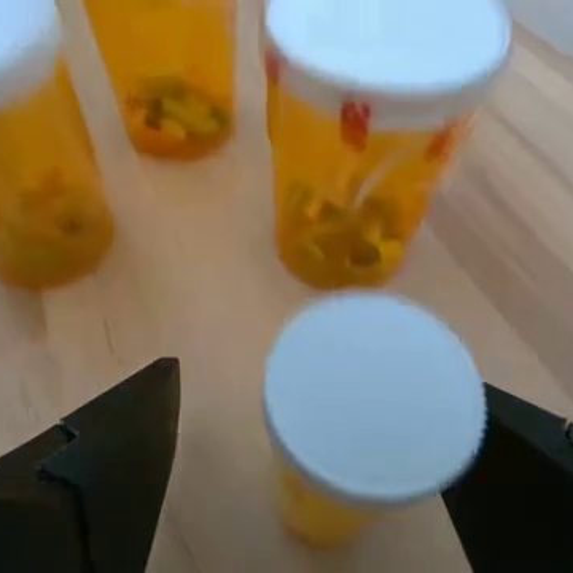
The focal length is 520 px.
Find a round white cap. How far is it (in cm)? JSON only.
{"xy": [401, 54], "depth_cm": 8.8}
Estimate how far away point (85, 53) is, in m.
0.202
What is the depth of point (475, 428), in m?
0.060
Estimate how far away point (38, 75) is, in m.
0.097
